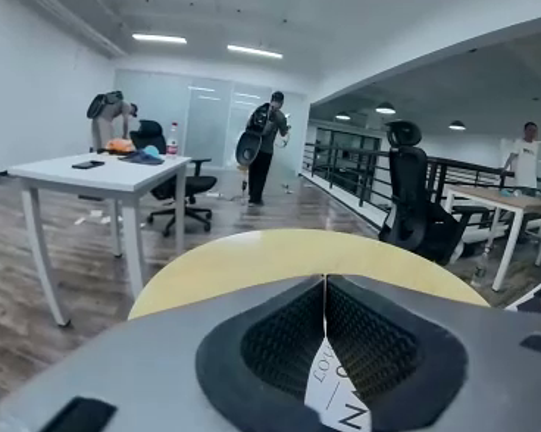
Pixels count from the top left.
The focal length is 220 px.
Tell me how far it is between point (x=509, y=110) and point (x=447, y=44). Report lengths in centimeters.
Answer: 516.3 cm
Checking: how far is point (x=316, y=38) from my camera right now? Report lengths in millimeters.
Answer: 4279 mm
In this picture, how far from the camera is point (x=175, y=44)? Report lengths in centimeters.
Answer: 457.3 cm
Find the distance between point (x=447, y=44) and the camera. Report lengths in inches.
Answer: 50.5 in
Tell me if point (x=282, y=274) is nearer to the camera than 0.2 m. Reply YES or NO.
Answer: NO
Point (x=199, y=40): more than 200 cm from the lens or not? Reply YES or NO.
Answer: YES
